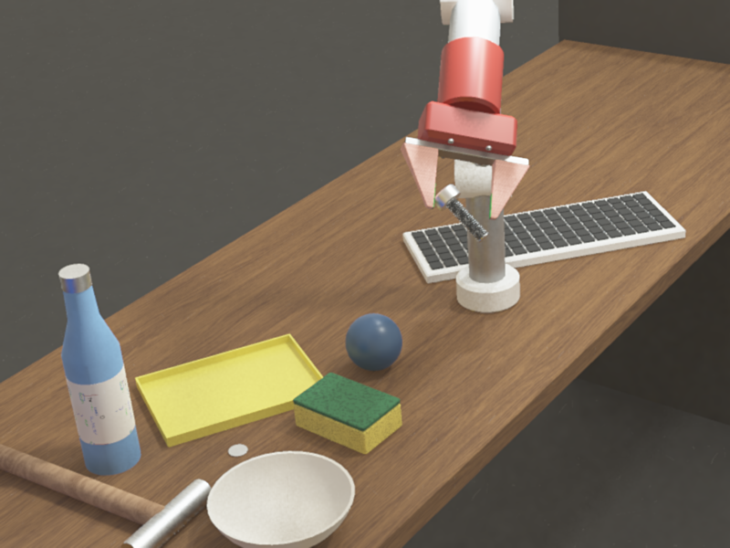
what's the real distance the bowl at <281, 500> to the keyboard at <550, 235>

0.62 m

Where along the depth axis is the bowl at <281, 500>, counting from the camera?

1.33 m

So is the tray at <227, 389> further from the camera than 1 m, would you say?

yes

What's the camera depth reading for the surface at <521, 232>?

1.78 m

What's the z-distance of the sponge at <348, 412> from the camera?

1.40 m

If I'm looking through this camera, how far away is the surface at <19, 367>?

3.07 m

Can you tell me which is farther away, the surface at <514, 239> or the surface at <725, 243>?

the surface at <725, 243>

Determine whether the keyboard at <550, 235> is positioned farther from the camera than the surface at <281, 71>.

no

